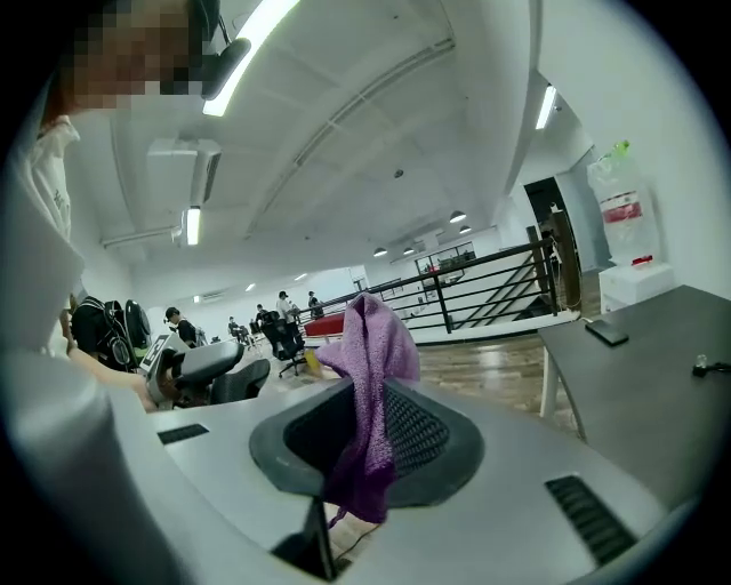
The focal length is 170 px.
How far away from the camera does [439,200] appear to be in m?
4.73

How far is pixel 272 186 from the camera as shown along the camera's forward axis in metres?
2.70

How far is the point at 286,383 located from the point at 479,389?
2.69 metres

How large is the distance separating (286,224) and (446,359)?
4.66m

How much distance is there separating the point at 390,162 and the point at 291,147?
6.595 feet

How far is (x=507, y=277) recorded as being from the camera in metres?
2.83

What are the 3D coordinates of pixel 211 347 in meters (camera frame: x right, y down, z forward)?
(-0.162, 0.055, 0.137)

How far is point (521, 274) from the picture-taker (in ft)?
8.77

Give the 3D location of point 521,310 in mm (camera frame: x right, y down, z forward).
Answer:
(2935, 304, 2676)

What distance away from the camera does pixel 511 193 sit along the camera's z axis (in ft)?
9.62

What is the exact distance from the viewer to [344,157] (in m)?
2.69

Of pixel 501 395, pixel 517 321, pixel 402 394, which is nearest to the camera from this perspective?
pixel 402 394

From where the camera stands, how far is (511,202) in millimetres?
3240

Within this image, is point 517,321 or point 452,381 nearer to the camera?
point 452,381

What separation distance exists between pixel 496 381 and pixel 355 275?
4.95 meters

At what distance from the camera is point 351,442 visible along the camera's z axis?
0.301 ft

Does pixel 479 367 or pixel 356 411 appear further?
pixel 479 367
